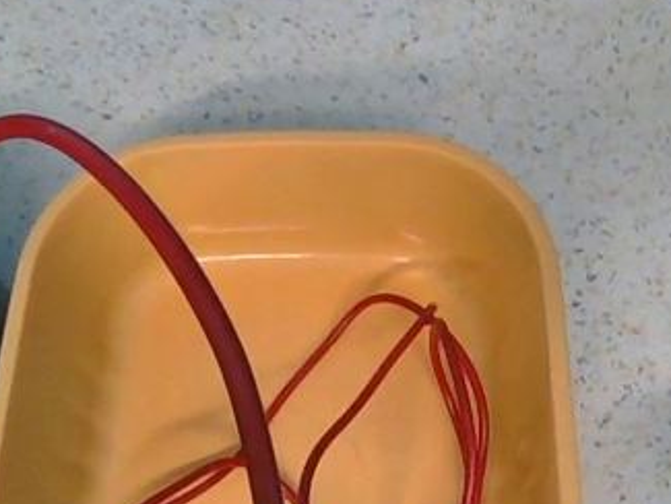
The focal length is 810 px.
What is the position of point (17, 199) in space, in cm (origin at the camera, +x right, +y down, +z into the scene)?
(-13.4, -2.2, 33.3)

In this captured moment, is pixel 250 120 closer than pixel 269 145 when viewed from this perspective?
No

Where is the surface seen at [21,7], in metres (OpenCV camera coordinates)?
(-0.149, -0.116, 0.380)

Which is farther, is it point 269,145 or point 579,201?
point 579,201

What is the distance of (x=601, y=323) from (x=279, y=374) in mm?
118

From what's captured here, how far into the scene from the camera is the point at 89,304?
279 millimetres

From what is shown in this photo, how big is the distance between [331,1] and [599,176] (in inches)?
5.56

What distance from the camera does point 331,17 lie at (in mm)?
367

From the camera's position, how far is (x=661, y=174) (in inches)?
12.79

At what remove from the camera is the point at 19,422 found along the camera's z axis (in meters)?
0.230

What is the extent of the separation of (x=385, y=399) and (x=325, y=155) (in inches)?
3.49

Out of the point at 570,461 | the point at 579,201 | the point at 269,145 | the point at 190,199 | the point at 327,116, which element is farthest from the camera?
the point at 327,116

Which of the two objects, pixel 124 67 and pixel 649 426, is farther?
pixel 124 67

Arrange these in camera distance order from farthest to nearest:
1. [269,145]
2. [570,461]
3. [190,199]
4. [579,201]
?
1. [579,201]
2. [190,199]
3. [269,145]
4. [570,461]

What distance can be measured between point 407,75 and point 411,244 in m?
0.092

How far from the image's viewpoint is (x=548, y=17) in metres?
0.361

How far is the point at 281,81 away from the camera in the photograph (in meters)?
0.353

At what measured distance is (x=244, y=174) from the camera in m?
0.272

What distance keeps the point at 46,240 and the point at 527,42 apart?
219 mm

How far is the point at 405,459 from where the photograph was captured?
0.276 metres

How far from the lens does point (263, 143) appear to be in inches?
10.26

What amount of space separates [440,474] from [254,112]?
0.168 m

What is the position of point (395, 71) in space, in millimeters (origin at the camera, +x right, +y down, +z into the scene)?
(25, -76, 352)
